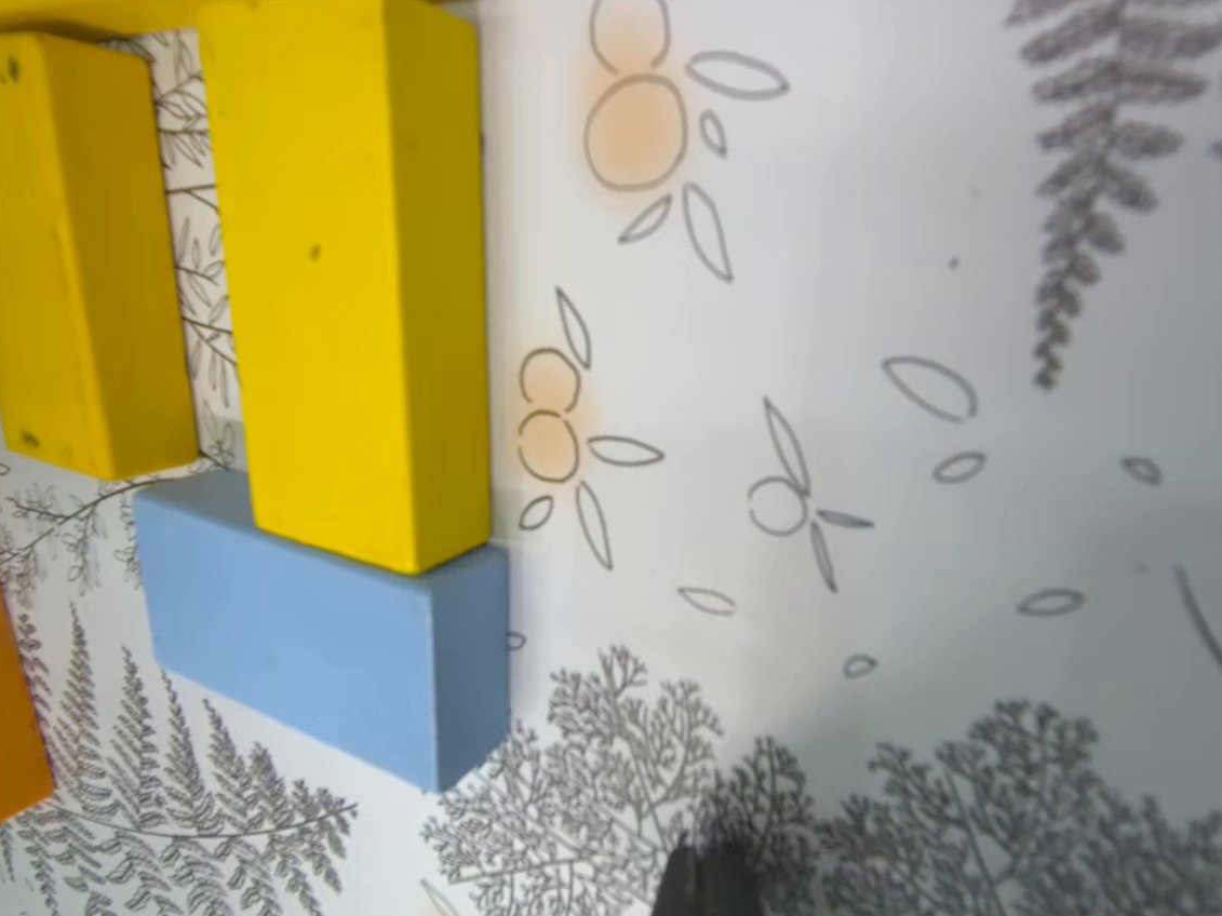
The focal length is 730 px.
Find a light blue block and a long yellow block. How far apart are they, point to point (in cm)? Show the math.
Light blue block: at (371, 657), depth ≈ 9.5 cm
Long yellow block: at (341, 71), depth ≈ 7.8 cm
Gap across the image ≈ 6.3 cm
Depth gap = 9.5 - 7.8 = 1.7 cm
Total distance = √(gap across the image² + depth gap²) = √(6.3² + 1.7²) = 6.5 cm
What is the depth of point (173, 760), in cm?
15.4
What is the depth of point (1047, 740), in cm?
7.7
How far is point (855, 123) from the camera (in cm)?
7.2
